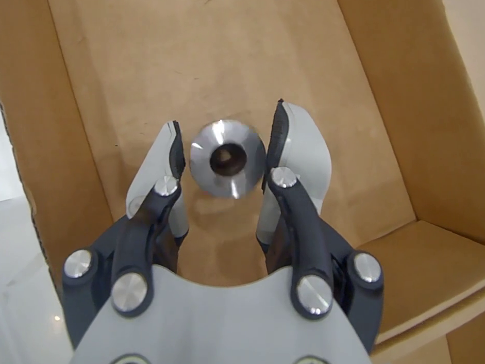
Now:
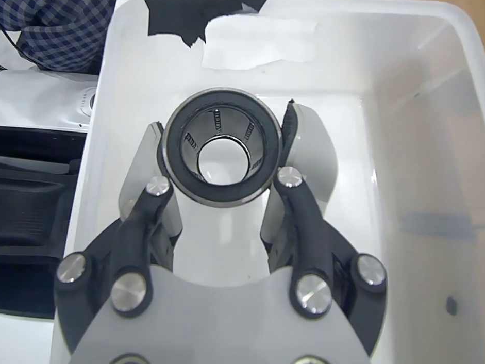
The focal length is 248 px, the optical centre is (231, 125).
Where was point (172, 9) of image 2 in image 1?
out of view
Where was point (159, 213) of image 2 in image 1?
on the gripper
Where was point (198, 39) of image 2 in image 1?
out of view
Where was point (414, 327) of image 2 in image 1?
out of view
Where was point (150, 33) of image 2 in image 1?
out of view
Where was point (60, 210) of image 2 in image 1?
out of view
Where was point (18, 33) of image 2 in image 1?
out of view
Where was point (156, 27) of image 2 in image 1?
out of view
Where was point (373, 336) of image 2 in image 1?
on the gripper
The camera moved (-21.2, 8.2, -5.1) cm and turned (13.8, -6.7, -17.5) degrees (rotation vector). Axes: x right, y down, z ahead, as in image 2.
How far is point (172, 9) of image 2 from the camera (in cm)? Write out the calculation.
In image 1: out of view, so can't triangulate
Depth by eye ≈ 13.1 cm
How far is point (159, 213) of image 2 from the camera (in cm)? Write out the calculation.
In image 1: it moves with the camera, so can't triangulate
Depth by eye ≈ 8.1 cm
